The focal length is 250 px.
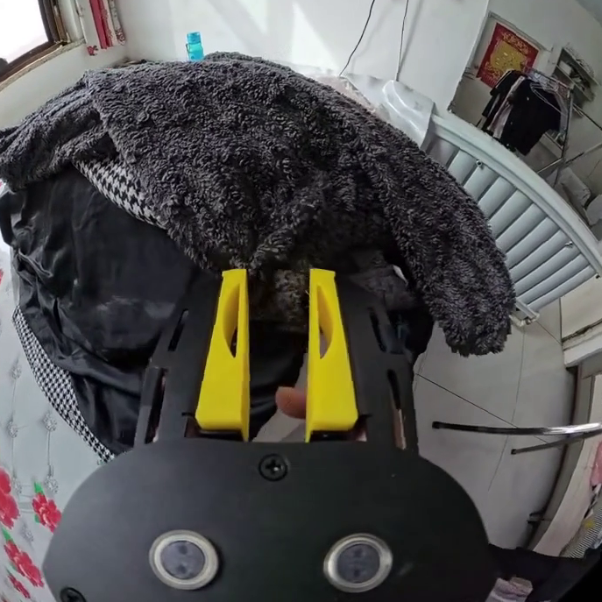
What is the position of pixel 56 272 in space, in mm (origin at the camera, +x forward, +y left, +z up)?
(265, 385, 37)

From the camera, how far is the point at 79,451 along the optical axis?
0.918ft

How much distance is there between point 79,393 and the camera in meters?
0.29

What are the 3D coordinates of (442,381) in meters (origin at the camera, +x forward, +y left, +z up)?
(1.545, -0.998, -0.568)

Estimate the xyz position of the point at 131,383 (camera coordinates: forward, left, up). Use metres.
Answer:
(0.297, 0.243, -0.128)

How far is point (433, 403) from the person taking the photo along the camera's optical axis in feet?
4.84

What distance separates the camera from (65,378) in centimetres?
30.5

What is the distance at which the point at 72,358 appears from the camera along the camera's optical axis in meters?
0.30

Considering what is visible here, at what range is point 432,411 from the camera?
1.45 metres

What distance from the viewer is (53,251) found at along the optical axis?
0.851 ft

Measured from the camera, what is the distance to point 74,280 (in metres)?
0.28

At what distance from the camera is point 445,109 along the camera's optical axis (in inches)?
36.17
